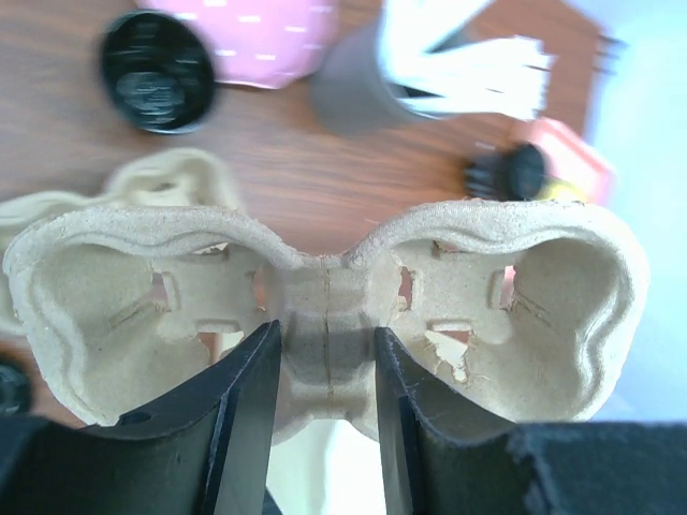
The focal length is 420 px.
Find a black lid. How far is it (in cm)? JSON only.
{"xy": [156, 64], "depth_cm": 34.5}
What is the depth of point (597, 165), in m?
0.746
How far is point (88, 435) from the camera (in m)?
0.041
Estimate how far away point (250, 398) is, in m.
0.094
